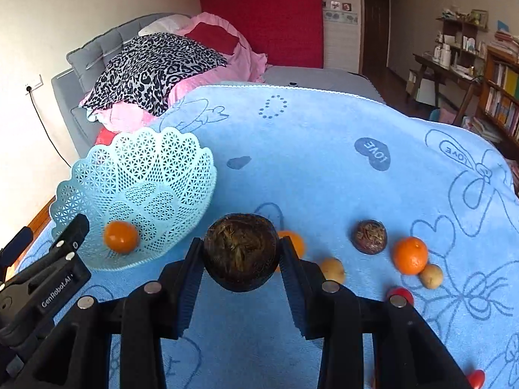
In this photo, the way the blue towel at [319, 169] must go, left or right, to reach the dark brown fruit at [241, 250] is left.
In image terms, the vertical direction the dark brown fruit at [241, 250] must move to reach the pale green lattice basket at [152, 160] is up.
Along the image's vertical axis, the dark brown fruit at [241, 250] is displaced from the blue towel at [319, 169] in this direction: down.
